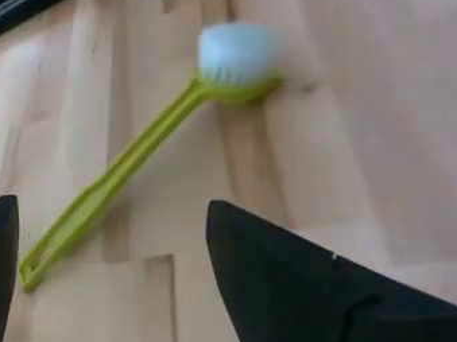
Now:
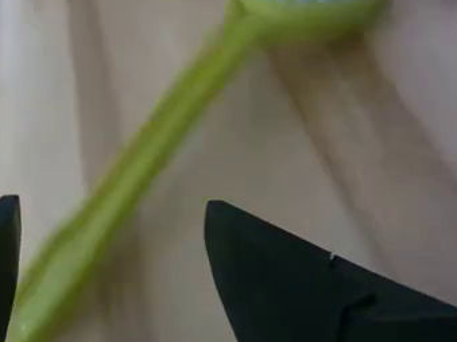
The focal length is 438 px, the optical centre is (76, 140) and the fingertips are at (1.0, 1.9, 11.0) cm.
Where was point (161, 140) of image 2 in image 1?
[146, 146]
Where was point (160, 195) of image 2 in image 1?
[143, 174]
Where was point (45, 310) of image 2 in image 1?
[71, 232]
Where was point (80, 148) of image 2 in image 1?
[106, 145]
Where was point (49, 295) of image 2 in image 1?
[75, 223]
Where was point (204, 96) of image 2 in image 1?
[170, 126]
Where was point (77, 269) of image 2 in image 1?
[95, 207]
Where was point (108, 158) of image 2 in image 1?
[121, 152]
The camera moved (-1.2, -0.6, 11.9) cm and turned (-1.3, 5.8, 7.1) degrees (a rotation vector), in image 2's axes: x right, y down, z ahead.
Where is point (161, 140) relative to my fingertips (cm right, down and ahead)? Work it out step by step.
In image 1: (146, 146)
Lens distortion: small
Corrected for the turn = (146, 146) rotated by (1.3, -5.8, -7.1) degrees = (101, 130)
Parallax in x = 101 - 161 = -60 px
Pixels from centre = 101 - 76 = 25 px
Depth = (focal length * move right - pixels from centre * move ahead) / parallax = (438 * (-1.2) - 25 * 11.9) / (-60) = (-525.6 - 297.5) / (-60) = -823.1 / (-60) = 13.7 cm
Right of the camera = (x - centre x) * depth / focal length = (161 - 76) * 13.7 / 438 = 2.7 cm
Down from the camera = (y - centre y) * depth / focal length = (140 - 140) * 13.7 / 438 = 0.0 cm
Offset = (right, down, depth) - fingertips = (2.7, 0.0, 13.7) - (1.0, 1.9, 11.0) = (1.7, -1.9, 2.7) cm
Between the fingers? no
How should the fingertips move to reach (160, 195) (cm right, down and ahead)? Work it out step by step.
In image 1: (143, 174)
Lens distortion: small
Corrected for the turn = (143, 174) rotated by (1.3, -5.8, -7.1) degrees = (101, 158)
Parallax in x = 101 - 160 = -59 px
Pixels from centre = 101 - 76 = 25 px
Depth = (focal length * move right - pixels from centre * move ahead) / parallax = (438 * (-1.2) - 25 * 11.9) / (-59) = (-525.6 - 297.5) / (-59) = -823.1 / (-59) = 14.0 cm
Right of the camera = (x - centre x) * depth / focal length = (160 - 76) * 14.0 / 438 = 2.7 cm
Down from the camera = (y - centre y) * depth / focal length = (195 - 140) * 14.0 / 438 = 1.8 cm
Offset = (right, down, depth) - fingertips = (2.7, 1.8, 14.0) - (1.0, 1.9, 11.0) = (1.7, -0.1, 3.0) cm
Between the fingers? no
